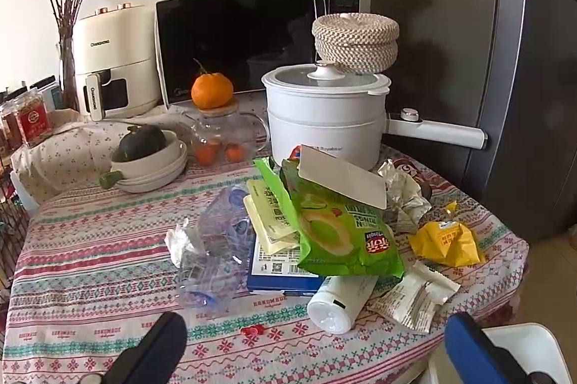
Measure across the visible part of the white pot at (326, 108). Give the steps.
Physical size ≈ 21.0 cm
Opposite edges: (267, 111), (386, 118)
Size in the image = √((386 - 267)² + (118 - 111)²) = 119 px
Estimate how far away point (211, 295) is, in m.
0.310
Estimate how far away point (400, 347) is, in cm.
30.7
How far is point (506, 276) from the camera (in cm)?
37.0
